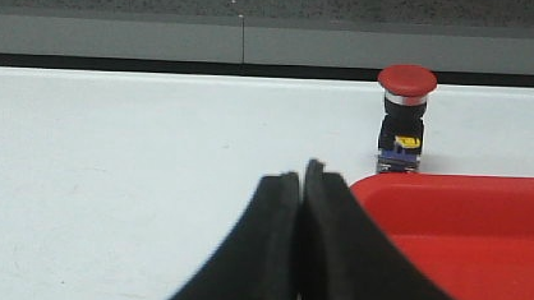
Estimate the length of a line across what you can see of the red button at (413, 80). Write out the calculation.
Real span ≈ 3.8 cm
Endpoints: (378, 80), (436, 80)
Span in pixels = 436 - 378 = 58 px
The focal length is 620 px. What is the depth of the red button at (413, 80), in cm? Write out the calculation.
Distance = focal length * real span / span in pixels = 620 * 3.8 / 58 = 40.6 cm
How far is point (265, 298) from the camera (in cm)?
7.6
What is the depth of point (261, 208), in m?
0.106
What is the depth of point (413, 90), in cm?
40.4
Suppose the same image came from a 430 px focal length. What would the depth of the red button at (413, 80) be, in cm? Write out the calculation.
Distance = focal length * real span / span in pixels = 430 * 3.8 / 58 = 28.2 cm
